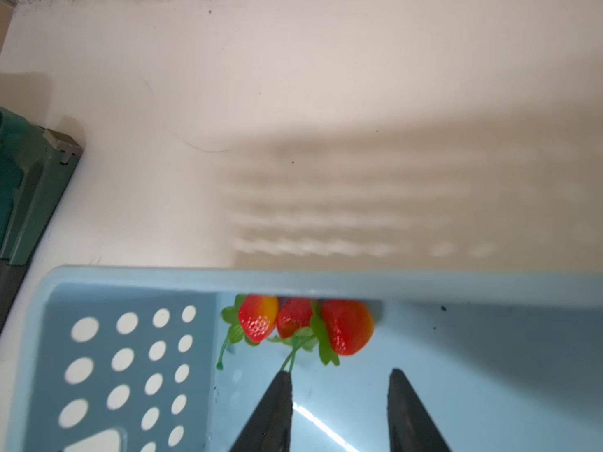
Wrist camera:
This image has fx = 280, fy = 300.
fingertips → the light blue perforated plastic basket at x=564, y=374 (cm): 10
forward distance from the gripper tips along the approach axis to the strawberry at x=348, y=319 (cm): 4
